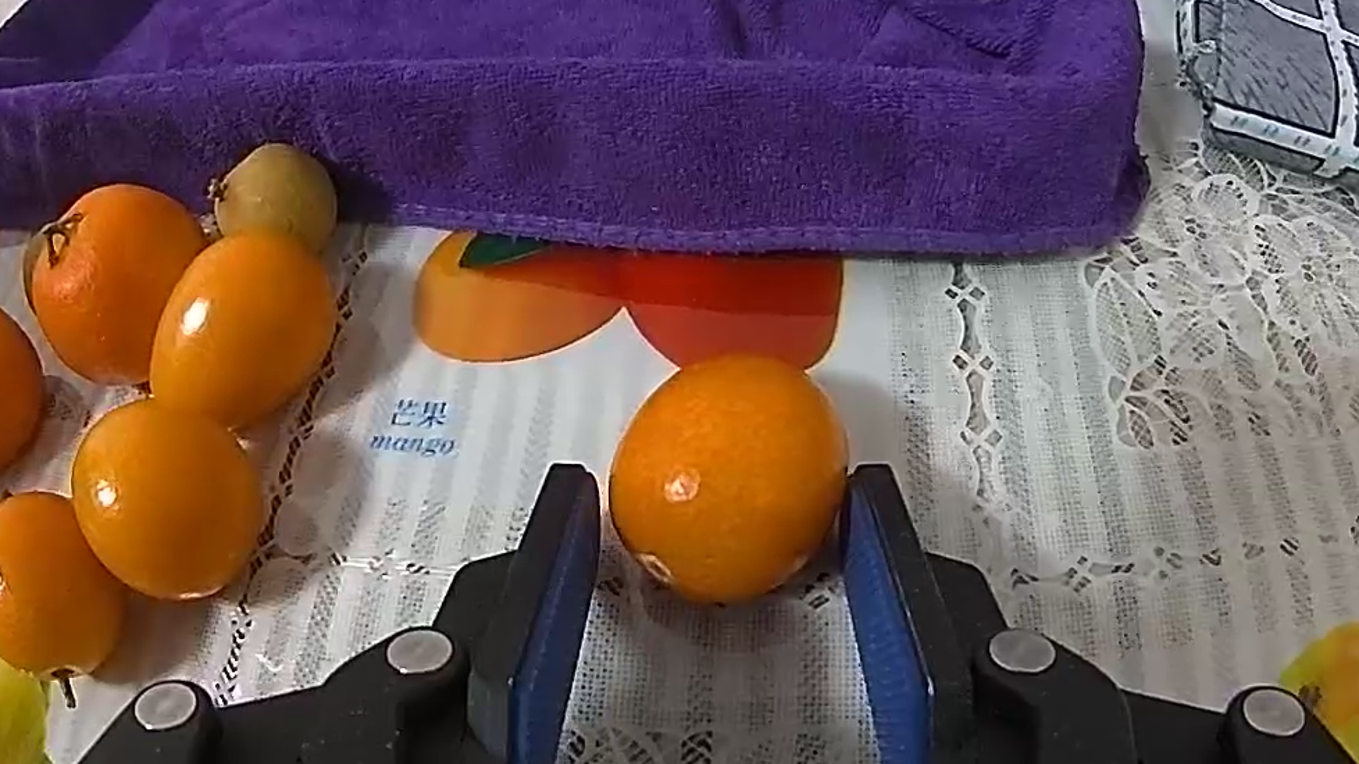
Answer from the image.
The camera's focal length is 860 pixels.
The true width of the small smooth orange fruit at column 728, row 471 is 30 millimetres.
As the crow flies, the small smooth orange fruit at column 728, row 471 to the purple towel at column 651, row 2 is 147 millimetres.
